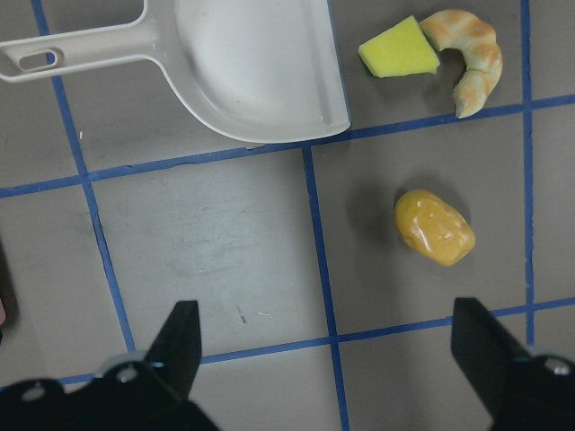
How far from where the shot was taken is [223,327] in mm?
492

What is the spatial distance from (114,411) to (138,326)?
0.43 m

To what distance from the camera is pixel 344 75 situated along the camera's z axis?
43.5 cm

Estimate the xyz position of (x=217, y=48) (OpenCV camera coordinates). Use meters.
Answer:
(-0.077, -0.166, 0.420)

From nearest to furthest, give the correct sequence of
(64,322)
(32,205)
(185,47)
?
(185,47) → (32,205) → (64,322)

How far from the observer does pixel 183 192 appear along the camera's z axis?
45.5 cm

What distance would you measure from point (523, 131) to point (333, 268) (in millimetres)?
255

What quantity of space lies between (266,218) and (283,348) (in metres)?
0.16

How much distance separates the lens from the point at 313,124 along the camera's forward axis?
1.443 feet

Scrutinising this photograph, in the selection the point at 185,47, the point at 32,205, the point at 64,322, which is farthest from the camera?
the point at 64,322

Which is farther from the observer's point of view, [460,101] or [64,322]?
[64,322]

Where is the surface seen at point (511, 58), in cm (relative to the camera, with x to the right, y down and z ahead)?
(22.7, -16.2, 43.8)

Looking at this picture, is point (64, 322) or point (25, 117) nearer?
point (25, 117)

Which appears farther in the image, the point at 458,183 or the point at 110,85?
the point at 458,183

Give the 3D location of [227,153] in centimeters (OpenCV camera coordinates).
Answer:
(-7.1, -6.5, 44.7)

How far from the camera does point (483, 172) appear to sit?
0.46 meters

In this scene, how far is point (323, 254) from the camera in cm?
47.7

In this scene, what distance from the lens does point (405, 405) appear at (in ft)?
1.72

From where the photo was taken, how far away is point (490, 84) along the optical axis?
0.42 m

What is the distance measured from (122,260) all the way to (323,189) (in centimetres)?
23.8

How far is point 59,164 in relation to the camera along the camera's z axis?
1.457 ft

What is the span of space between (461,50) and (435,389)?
1.296 feet

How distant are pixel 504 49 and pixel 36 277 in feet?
1.85
